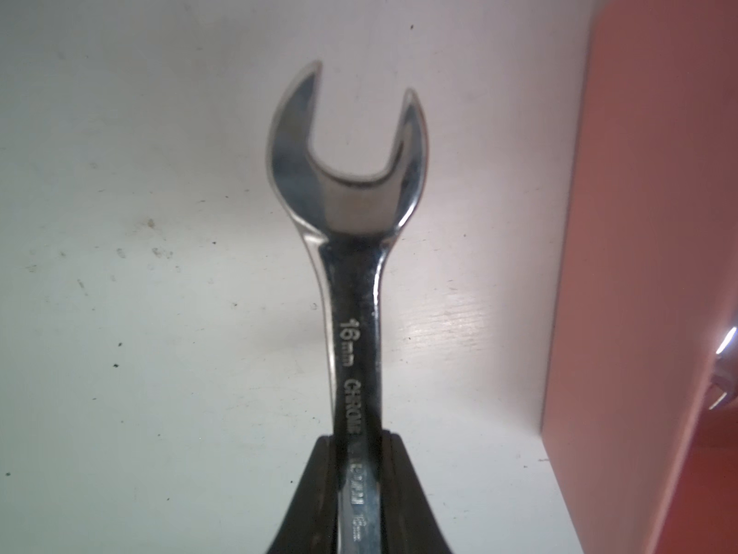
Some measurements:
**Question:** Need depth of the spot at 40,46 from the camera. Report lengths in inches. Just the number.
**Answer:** 5.6

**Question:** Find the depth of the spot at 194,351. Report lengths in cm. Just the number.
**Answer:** 19.2

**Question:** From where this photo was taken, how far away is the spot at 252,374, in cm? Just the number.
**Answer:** 19.4

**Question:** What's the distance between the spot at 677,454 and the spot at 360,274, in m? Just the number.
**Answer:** 0.110

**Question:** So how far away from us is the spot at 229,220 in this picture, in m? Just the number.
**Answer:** 0.162

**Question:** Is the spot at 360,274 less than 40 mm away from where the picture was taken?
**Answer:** No.

